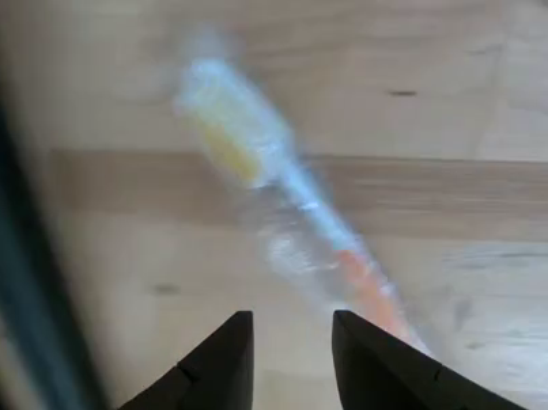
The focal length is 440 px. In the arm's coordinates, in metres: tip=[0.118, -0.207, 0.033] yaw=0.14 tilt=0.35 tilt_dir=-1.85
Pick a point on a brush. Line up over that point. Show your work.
Brush: pixel (288, 204)
Going straight down, the gripper lands at: (299, 236)
Gap right in the picture ~ -0.004 m
Gap up in the picture ~ 0.012 m
Picture right, in the arm's axes = (cos(yaw), sin(yaw)) = (cos(0.14), sin(0.14)) = (0.990, 0.140)
Picture up, in the arm's axes = (-sin(yaw), cos(yaw)) = (-0.140, 0.990)
Move = gap right * picture right + gap up * picture up = -0.004 * (0.990, 0.140) + 0.012 * (-0.140, 0.990) = (-0.006, 0.011) m
New position = tip + move = (0.118, -0.207) + (-0.006, 0.011) = (0.112, -0.196) m
Length of the move = sqrt((-0.006)**2 + 0.011**2) = 0.013 m
Lined up before moving (within 0.02 m)? 0.013 < 0.02, so yes
